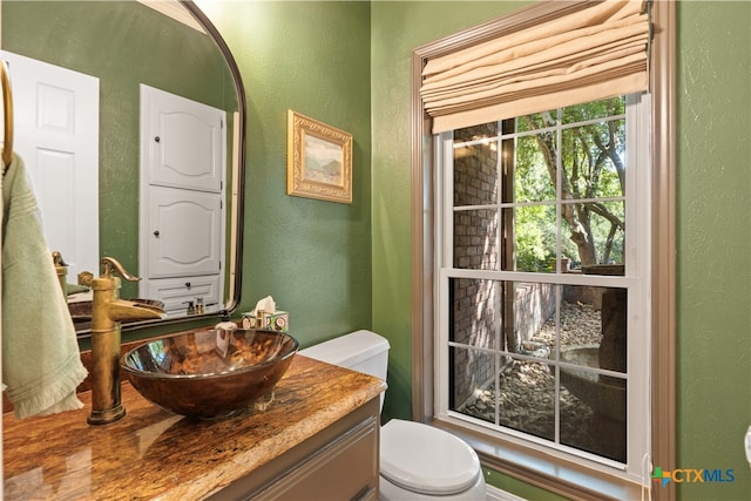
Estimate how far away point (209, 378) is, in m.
0.789
